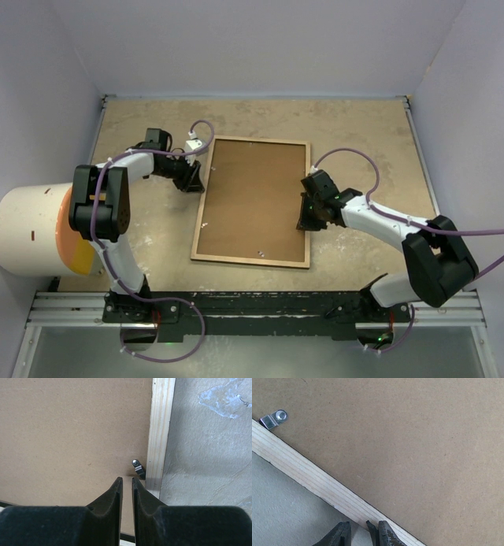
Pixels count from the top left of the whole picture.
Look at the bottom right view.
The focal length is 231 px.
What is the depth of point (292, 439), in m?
0.14
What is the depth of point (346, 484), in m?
0.16
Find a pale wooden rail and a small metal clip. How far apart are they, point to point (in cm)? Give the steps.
Pale wooden rail: pixel (300, 467), depth: about 13.6 cm
Small metal clip: pixel (273, 419), depth: about 13.7 cm
Offset in the image plane: about 3.3 cm
Depth offset = 13.7 - 13.6 = 0.1 cm
Distance = sqrt(offset in the image plane^2 + depth offset^2) = sqrt(3.3^2 + 0.1^2) = 3.3 cm
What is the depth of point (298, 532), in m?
0.15
